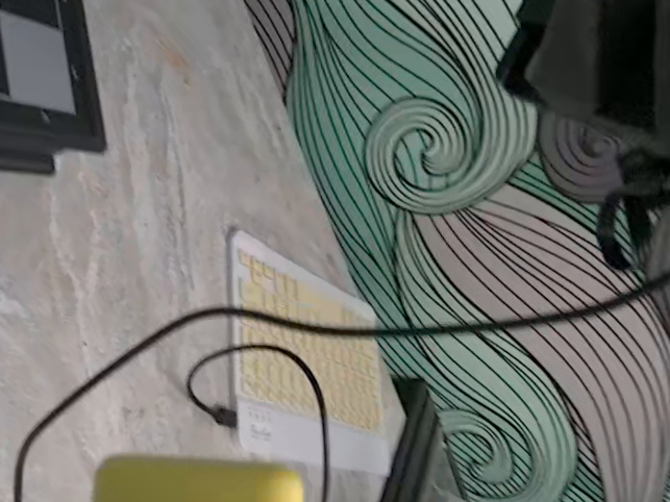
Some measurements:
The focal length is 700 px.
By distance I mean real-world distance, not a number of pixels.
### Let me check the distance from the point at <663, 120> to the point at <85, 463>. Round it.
28 cm

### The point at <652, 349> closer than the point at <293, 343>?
no

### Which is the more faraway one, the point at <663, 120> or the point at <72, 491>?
the point at <72, 491>

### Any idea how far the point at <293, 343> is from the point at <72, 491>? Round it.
26 cm

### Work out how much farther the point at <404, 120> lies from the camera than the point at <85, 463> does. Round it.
37 cm

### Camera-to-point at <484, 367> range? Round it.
80 cm

